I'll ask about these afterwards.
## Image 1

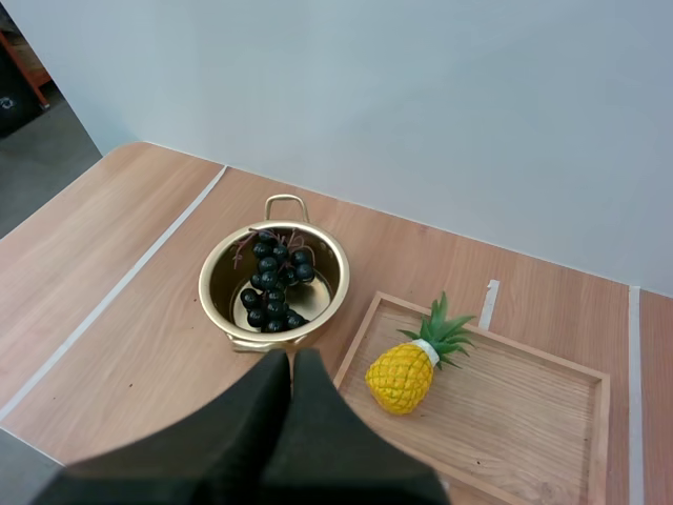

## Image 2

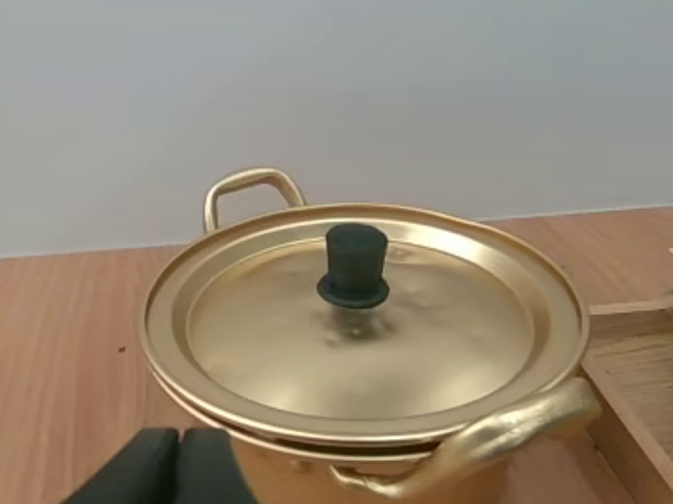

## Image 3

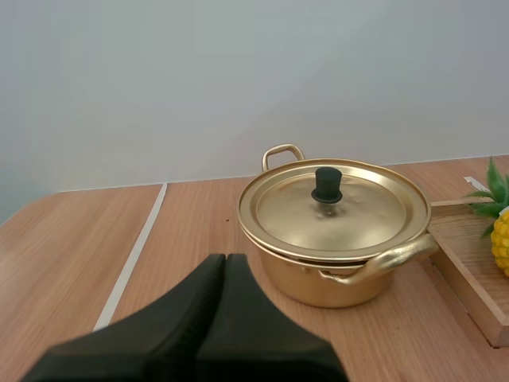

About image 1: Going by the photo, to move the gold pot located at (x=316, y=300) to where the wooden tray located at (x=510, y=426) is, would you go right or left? right
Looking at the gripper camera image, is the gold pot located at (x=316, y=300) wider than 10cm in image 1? yes
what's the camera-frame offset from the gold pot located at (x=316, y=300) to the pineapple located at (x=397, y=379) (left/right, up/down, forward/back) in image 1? right by 8.2cm, down by 6.1cm and back by 11.6cm
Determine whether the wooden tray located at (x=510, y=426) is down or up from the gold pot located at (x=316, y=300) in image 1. down
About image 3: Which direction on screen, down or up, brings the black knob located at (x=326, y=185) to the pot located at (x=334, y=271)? down
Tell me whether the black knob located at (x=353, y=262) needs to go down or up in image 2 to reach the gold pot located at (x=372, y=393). down
